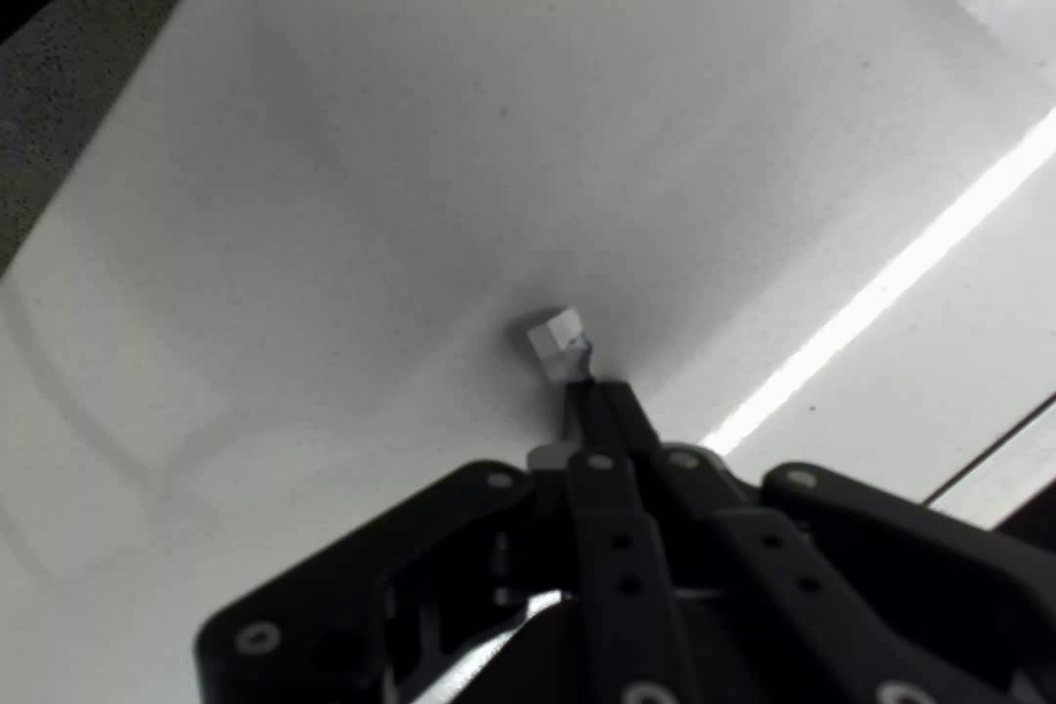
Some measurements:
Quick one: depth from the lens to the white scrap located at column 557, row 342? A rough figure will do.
Depth: 6 inches.
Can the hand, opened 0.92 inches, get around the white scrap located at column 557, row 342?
Yes.
